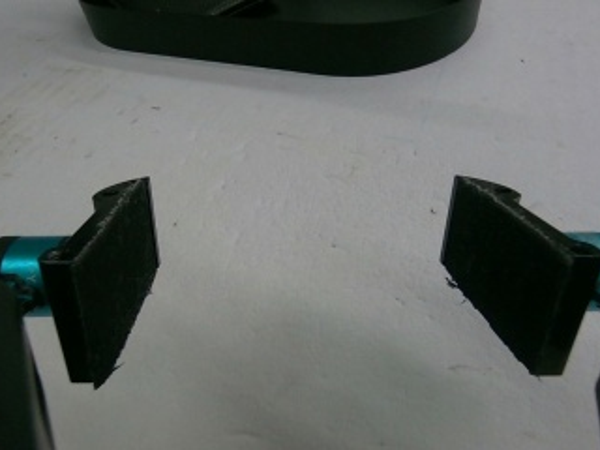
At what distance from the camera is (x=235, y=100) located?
227 mm

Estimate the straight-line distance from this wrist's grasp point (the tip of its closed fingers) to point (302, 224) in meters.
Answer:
0.053

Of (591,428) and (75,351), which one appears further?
(591,428)

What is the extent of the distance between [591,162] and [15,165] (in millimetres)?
269

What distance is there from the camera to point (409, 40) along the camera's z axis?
0.740ft

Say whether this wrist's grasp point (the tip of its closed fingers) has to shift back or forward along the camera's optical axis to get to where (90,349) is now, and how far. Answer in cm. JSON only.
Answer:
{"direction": "back", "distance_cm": 4.2}

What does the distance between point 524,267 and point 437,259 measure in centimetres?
6.7

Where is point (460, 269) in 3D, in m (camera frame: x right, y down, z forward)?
(0.040, 0.011, 0.105)

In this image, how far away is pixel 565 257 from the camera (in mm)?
74

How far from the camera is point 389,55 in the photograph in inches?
9.01

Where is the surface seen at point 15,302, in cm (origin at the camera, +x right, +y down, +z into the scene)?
(-4.6, 1.3, 6.2)

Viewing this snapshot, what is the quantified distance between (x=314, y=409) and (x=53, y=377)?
0.270 feet

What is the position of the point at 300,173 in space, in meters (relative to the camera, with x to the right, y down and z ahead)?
(0.000, -0.023, 0.184)

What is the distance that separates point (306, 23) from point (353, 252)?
0.453ft

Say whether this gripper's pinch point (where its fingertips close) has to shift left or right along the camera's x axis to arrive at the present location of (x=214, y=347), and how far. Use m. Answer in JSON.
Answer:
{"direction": "left", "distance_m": 0.027}

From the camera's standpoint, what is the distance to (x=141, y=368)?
4.97 inches

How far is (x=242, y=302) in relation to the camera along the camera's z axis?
0.463 ft

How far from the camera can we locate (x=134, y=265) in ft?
0.301

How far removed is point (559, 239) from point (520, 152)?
0.124 m

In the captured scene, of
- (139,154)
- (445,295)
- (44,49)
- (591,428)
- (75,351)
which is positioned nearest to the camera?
(75,351)

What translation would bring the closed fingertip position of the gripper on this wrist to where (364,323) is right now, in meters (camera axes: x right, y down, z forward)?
(0.021, 0.024, 0.022)

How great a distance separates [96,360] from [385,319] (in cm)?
9.1

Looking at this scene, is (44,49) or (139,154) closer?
(139,154)

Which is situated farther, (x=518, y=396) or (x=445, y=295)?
(x=445, y=295)

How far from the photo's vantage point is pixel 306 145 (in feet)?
0.649

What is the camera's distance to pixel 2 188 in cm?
18.6

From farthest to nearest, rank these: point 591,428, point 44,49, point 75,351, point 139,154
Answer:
1. point 44,49
2. point 139,154
3. point 591,428
4. point 75,351
